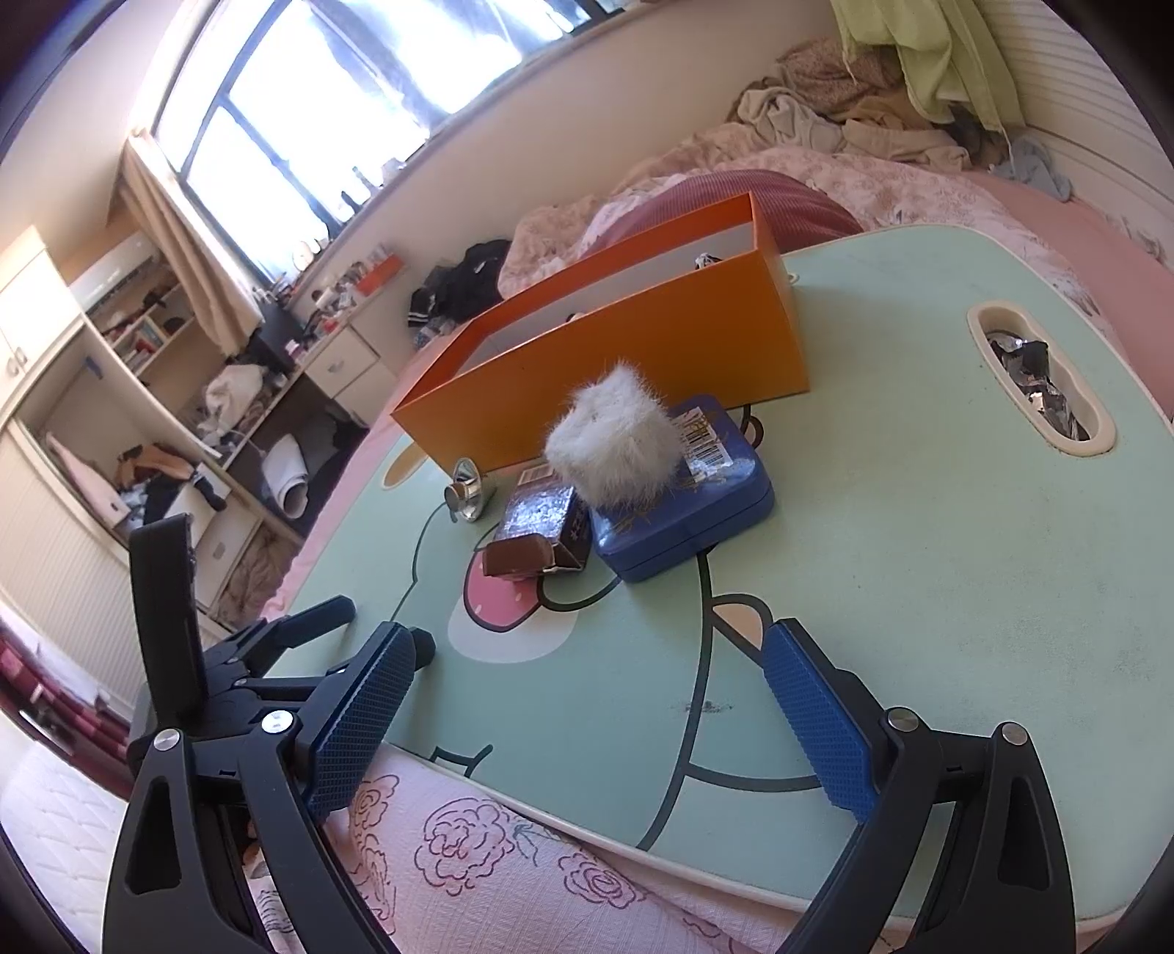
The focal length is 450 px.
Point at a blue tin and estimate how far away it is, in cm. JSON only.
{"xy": [690, 507], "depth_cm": 14.3}
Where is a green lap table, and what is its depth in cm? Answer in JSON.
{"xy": [918, 514], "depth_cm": 11.4}
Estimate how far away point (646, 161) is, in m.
0.97
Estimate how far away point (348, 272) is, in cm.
148.5
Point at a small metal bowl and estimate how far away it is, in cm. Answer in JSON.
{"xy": [467, 490], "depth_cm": 25.7}
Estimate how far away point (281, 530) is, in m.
1.70
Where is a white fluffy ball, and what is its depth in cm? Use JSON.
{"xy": [613, 448], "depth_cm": 14.3}
